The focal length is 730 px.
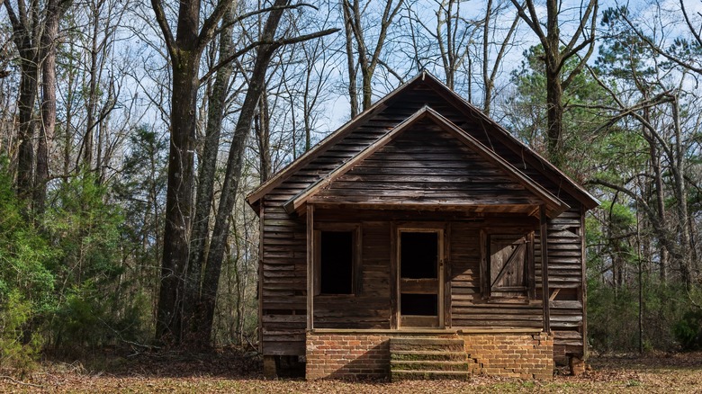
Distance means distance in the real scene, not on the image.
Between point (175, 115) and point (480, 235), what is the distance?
27.3ft

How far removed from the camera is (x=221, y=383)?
12.5 meters

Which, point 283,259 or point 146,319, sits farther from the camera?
point 146,319

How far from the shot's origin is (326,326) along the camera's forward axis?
14914 mm

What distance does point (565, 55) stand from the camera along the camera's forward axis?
18.6m

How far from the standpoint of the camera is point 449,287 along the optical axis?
15008 mm

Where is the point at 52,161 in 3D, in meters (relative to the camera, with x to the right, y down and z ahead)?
(-9.95, -1.19, 24.31)

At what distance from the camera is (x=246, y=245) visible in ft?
101

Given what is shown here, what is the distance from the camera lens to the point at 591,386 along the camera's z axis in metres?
12.5

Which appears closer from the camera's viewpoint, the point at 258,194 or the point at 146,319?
the point at 258,194

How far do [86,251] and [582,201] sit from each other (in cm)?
1148

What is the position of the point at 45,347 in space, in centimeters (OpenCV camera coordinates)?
(-691, 341, 1647)

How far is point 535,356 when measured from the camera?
13.7 meters

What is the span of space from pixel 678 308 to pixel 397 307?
11.1 metres

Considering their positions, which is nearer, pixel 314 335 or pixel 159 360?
pixel 314 335

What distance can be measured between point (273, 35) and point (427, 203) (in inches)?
400

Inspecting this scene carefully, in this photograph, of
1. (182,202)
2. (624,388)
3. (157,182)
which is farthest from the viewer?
(157,182)

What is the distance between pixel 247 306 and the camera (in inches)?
1055

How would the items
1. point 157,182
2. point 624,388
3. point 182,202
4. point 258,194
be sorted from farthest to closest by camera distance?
point 157,182, point 182,202, point 258,194, point 624,388

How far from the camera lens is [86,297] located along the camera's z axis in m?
17.2

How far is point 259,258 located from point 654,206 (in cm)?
2078

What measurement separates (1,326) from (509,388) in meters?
9.23

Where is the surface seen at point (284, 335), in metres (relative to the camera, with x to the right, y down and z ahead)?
(-1.33, 2.79, 14.70)
